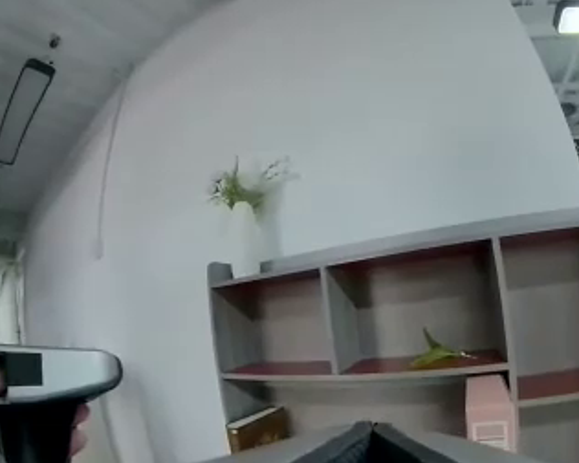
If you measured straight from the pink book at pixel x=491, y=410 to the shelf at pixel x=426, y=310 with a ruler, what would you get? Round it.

29 cm

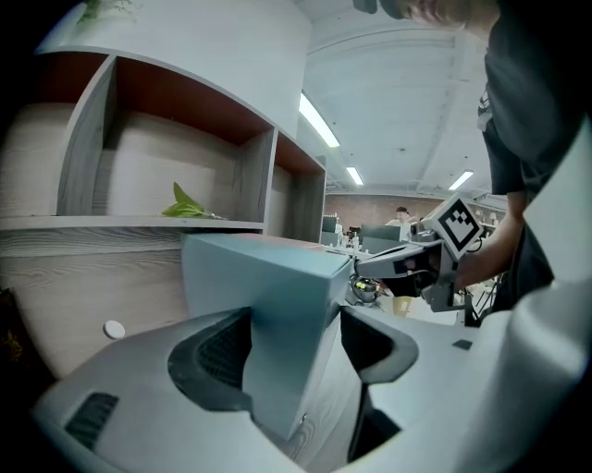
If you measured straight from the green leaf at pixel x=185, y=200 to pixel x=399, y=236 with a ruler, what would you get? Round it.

231 cm

